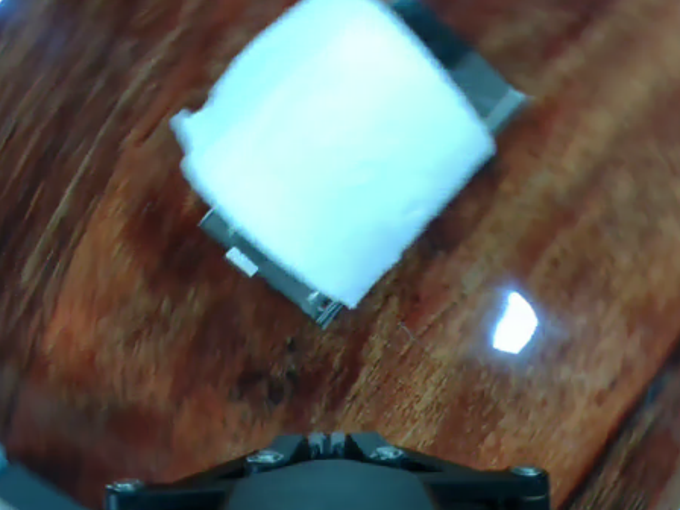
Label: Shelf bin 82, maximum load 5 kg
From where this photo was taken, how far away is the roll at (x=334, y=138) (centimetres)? 30.3
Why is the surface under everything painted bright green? It isn't green; it's a reddish-brown wooden surface.
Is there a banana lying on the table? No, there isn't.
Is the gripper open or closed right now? It looks closed.
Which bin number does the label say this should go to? Bin 82
